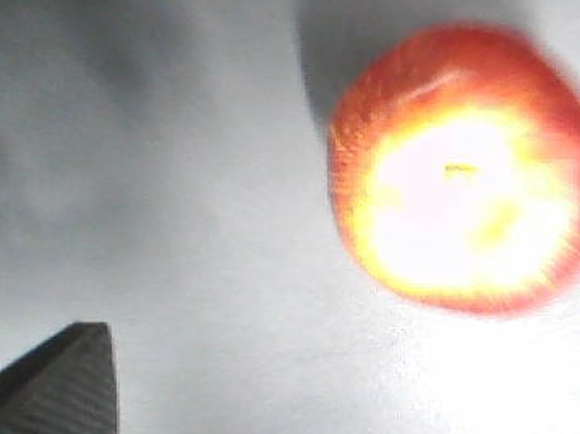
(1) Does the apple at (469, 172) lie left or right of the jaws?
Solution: right
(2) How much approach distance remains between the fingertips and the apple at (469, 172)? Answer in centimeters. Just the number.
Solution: 6.4
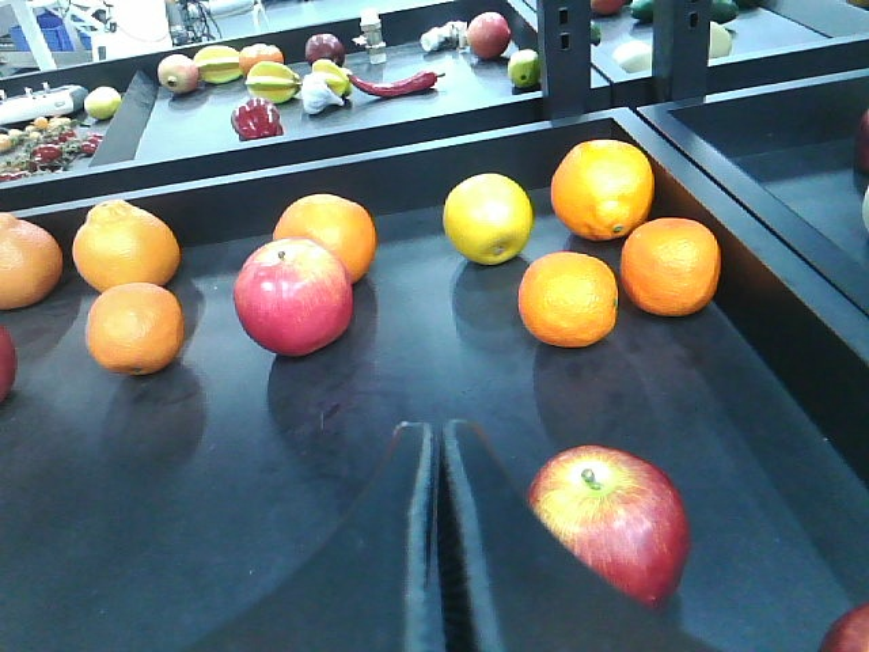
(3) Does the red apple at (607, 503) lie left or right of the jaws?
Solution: right
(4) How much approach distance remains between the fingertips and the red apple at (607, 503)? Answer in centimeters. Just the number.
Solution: 15.2
